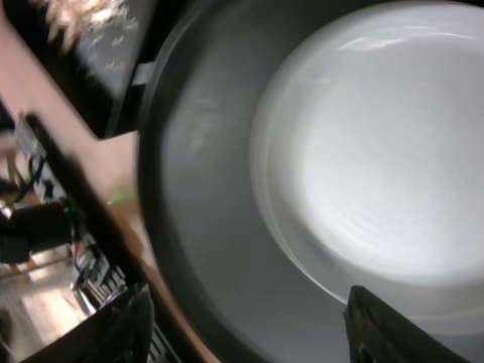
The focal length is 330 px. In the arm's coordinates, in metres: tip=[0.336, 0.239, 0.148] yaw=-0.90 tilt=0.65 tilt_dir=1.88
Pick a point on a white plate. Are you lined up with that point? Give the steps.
White plate: at (412, 152)
Where the gripper would land if lowered vertically: (381, 194)
Error right in the image ≈ 0.017 m
Error up in the image ≈ 0.029 m
Image right, in the arm's axes = (cos(yaw), sin(yaw)) = (cos(-0.90), sin(-0.90)) = (0.622, -0.783)
Image up, in the arm's axes = (-sin(yaw), cos(yaw)) = (0.783, 0.622)
Move = error right · image right + error up · image up = 0.017 · (0.622, -0.783) + 0.029 · (0.783, 0.622) = (0.033, 0.005) m
New position = tip + move = (0.336, 0.239) + (0.033, 0.005) = (0.369, 0.244) m
Length of the move = √(0.033² + 0.005²) = 0.033 m
Lined up (within 0.02 m)? 0.033 ≥ 0.02, so no
